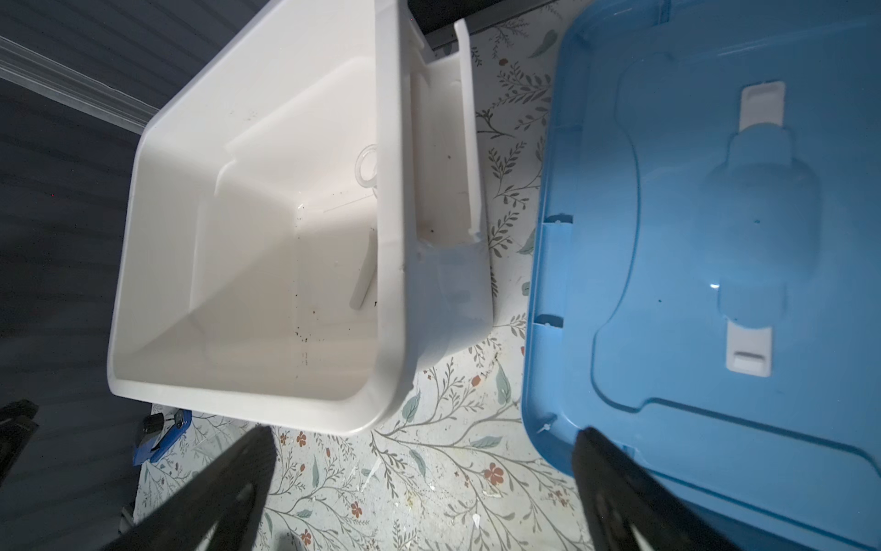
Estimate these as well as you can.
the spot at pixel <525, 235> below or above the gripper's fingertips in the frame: above
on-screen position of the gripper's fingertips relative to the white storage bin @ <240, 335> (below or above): below
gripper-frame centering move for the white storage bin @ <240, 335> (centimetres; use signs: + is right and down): -21, 14
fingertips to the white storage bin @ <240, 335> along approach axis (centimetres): 22
